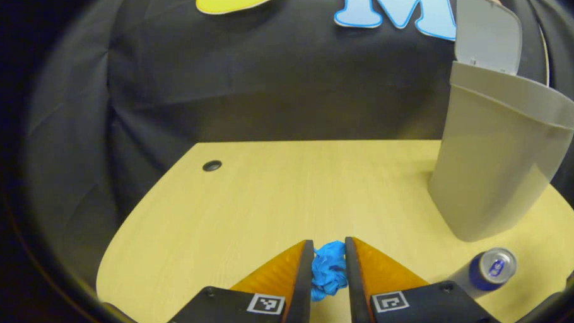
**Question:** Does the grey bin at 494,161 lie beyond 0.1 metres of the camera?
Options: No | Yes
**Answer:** Yes

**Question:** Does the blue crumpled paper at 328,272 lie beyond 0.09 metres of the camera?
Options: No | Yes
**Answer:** Yes

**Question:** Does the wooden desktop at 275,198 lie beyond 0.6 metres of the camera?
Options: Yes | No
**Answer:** No

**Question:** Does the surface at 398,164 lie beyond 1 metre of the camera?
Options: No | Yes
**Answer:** No

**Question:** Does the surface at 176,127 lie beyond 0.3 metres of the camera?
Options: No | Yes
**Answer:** Yes

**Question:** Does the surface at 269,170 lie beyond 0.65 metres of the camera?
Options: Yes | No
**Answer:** No

